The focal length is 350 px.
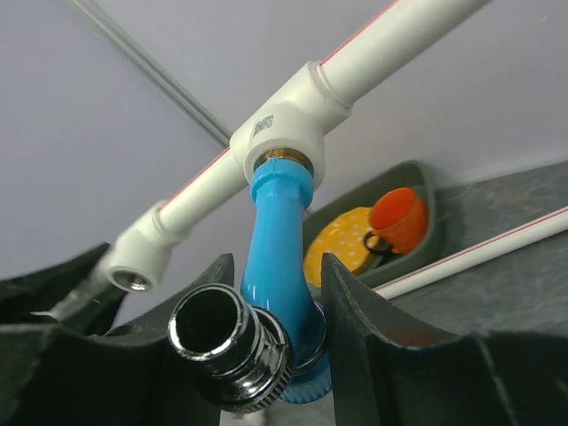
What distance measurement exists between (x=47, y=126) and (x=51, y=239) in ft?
0.68

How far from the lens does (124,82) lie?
727 mm

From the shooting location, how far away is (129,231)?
0.26 metres

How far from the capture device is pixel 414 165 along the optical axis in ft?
2.09

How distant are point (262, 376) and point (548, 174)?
57.8cm

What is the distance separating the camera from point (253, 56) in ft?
2.07

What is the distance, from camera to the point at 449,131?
0.58 metres

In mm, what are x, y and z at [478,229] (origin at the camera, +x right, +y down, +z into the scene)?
(299, 24, 523)

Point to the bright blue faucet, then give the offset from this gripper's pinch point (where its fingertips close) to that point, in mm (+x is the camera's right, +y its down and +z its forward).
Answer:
[275,257], offset (0, -6, -36)

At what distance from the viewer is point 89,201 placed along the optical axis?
25.48 inches

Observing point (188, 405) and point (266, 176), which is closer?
point (188, 405)

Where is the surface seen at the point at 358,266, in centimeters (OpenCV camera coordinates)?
(13.5, 9.3, 61.1)

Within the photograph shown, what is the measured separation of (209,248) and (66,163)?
324mm

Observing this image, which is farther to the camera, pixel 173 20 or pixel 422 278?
pixel 173 20

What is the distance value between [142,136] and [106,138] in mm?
71

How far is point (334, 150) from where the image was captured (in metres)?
0.73

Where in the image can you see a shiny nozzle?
[226, 342]

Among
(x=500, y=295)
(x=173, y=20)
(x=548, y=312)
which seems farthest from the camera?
(x=173, y=20)

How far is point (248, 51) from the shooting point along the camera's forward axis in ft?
2.05
